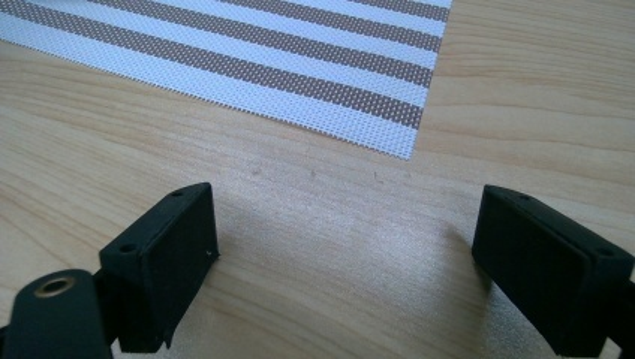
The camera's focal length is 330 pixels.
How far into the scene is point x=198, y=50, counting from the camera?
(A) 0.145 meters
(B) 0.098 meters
A
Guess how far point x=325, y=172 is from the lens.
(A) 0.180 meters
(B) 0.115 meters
B
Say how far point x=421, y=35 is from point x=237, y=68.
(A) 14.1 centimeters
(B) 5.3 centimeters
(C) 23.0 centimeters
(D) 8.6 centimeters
D
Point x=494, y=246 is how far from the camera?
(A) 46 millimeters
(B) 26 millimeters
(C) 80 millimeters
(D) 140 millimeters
C
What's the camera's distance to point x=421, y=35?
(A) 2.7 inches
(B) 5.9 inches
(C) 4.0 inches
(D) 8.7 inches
B
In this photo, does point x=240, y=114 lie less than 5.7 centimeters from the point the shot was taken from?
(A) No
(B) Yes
A
